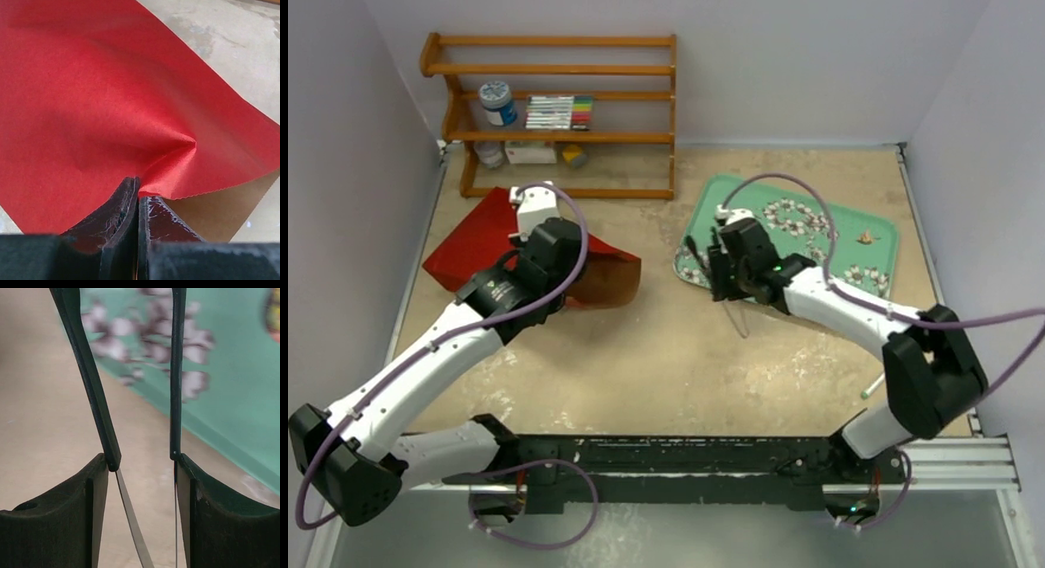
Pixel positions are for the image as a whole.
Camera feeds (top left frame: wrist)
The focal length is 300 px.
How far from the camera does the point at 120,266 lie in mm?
76

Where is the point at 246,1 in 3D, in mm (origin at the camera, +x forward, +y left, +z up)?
(411, -153, 199)

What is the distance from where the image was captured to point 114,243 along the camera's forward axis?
0.228 ft

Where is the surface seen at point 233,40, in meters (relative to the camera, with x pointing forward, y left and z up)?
(0.400, -0.131, 0.138)

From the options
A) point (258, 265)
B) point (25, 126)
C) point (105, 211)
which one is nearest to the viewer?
point (258, 265)

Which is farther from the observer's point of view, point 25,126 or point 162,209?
point 25,126

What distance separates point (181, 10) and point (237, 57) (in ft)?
0.338

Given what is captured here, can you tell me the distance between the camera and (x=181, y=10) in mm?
412

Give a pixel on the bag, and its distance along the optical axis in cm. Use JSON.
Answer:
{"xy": [66, 91], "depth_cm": 23.5}

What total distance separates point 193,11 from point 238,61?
97 millimetres

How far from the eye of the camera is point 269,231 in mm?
350

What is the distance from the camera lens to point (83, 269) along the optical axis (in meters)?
0.045

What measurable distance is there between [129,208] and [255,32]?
15.16 inches

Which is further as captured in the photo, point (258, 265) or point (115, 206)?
point (115, 206)

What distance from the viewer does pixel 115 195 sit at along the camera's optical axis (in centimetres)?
11.3

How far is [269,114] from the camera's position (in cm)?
37.9

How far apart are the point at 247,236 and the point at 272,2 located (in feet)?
1.064

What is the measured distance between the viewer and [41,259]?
3.4 cm
